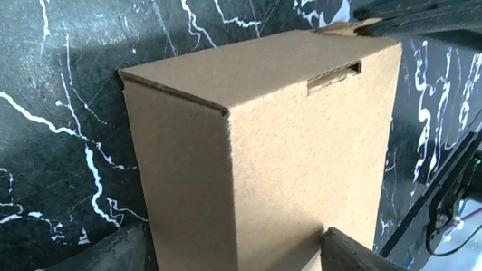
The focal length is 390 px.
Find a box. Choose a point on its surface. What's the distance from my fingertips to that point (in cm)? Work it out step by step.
Where the fingertips would meet: pixel (230, 232), depth: about 14.9 cm
Box: pixel (261, 111), depth: about 10.1 cm
Ahead = object depth - fingertip depth = 10.1 - 14.9 = -4.8 cm
Right of the fingertips: about 0.9 cm
Down from the fingertips: about -3.7 cm
Straight-line distance = sqrt(ahead^2 + right^2 + down^2) = sqrt((-4.8)^2 + 0.9^2 + (-3.7)^2) = 6.1 cm
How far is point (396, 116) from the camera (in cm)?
29.5
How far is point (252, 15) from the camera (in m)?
0.16
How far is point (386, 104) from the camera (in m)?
0.15
